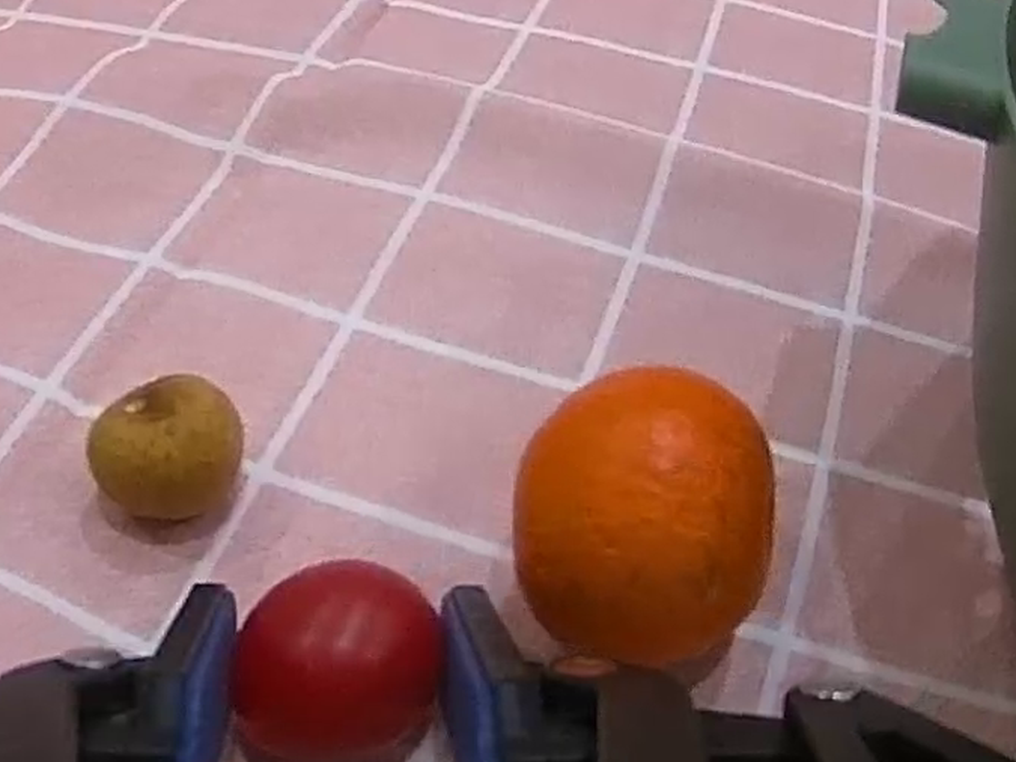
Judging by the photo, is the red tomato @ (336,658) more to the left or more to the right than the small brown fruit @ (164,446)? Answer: Right
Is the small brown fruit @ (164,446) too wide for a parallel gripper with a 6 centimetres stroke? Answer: No
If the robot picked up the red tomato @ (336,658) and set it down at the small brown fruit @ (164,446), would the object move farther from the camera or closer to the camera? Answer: Farther
